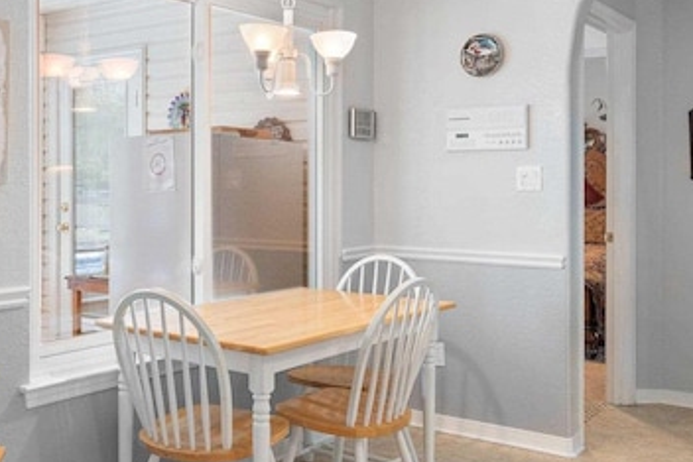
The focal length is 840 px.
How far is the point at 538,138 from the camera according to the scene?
3949 mm

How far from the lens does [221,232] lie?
3.57 metres

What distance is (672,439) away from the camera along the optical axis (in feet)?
13.9

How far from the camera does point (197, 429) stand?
2613 millimetres

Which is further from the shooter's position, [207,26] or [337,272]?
[337,272]

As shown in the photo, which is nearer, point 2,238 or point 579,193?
point 2,238

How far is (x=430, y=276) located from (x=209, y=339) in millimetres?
2023

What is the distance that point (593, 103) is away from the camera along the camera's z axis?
6.87 meters

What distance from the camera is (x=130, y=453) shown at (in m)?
2.85

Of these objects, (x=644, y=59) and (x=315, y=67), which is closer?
(x=315, y=67)

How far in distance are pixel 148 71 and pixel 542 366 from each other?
222 cm

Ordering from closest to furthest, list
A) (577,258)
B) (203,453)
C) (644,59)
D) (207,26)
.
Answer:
(203,453) < (207,26) < (577,258) < (644,59)

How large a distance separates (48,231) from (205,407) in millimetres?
899

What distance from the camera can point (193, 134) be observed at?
339cm

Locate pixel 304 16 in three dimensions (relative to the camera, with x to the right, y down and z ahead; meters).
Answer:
(-0.20, -1.01, 3.93)

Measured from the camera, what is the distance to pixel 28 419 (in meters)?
2.63

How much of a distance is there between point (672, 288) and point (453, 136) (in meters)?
1.66

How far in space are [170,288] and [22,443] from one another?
95 centimetres

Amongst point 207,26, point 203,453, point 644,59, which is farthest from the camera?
point 644,59

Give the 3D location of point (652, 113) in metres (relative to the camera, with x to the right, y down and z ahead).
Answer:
(1.69, -0.66, 4.85)

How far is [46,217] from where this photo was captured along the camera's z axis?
2846 millimetres

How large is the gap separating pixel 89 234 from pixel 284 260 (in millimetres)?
1154

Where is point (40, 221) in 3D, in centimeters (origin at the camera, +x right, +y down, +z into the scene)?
(-105, -3, 280)
